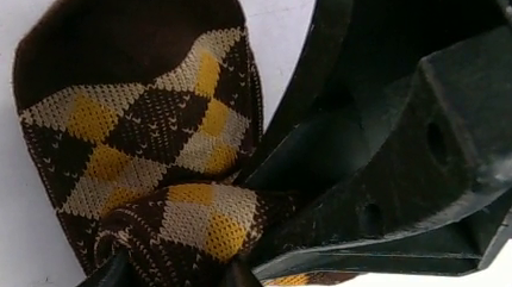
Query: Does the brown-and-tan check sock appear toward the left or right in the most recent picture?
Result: Left.
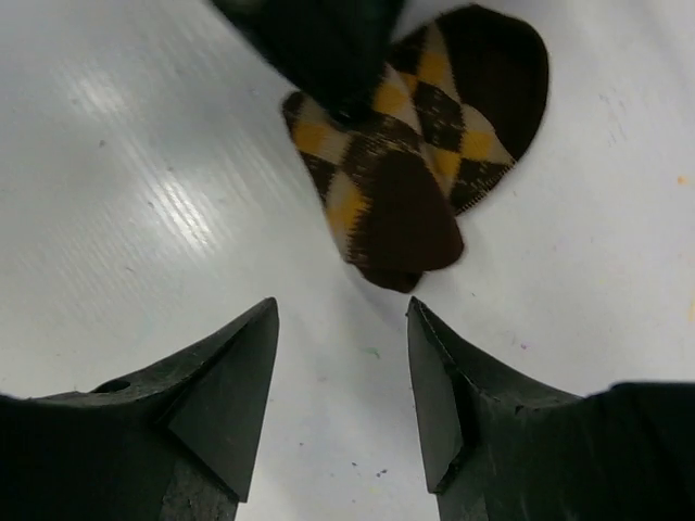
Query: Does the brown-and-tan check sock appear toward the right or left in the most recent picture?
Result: Right.
